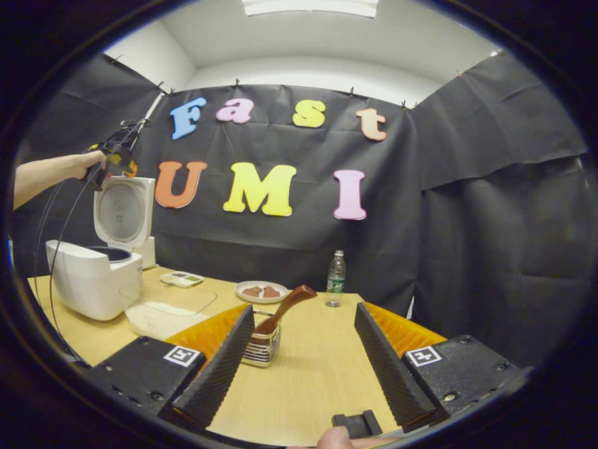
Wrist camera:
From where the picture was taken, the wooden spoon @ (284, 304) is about thirty-three centimetres away.
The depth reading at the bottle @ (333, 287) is sixty-seven centimetres.
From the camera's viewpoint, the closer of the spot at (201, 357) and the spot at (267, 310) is the spot at (201, 357).
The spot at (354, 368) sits twenty-nine centimetres from the camera.
